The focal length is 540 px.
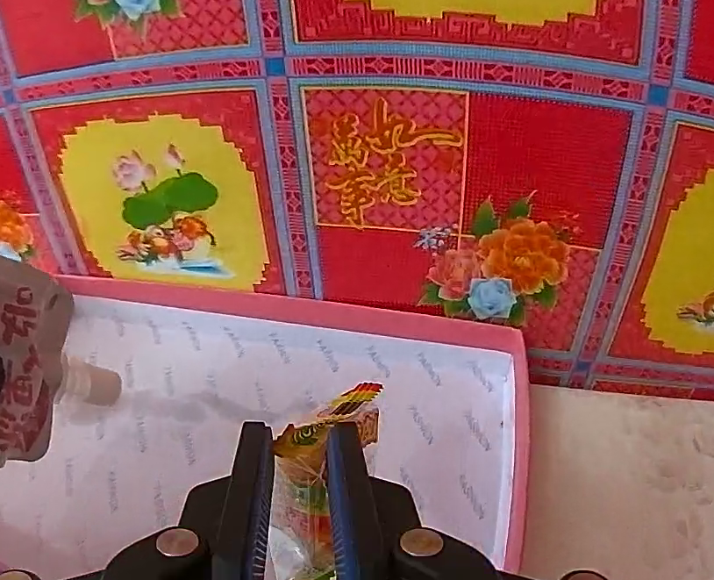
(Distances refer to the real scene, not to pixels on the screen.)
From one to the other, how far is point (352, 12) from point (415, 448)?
0.19m

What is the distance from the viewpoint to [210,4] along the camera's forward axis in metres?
0.18

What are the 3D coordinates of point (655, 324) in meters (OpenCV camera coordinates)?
(0.148, 0.016, 0.237)

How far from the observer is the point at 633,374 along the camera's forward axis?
262 mm

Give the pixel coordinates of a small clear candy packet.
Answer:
(303, 501)

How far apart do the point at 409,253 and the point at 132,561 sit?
0.20 metres

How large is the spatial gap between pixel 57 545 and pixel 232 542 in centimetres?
18.7

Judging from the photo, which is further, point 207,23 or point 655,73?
point 207,23

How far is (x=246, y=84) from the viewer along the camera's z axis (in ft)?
0.67

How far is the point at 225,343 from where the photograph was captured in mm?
295

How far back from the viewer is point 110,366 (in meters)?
0.28

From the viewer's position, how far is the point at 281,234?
0.825ft

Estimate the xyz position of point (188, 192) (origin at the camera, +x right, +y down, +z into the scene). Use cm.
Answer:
(-8.0, -4.7, 24.7)

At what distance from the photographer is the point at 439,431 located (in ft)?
0.81

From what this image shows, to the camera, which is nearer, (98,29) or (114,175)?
(98,29)

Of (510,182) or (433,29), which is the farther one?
(510,182)

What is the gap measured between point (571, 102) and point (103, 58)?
7.73 inches

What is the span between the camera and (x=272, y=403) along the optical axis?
0.26 m
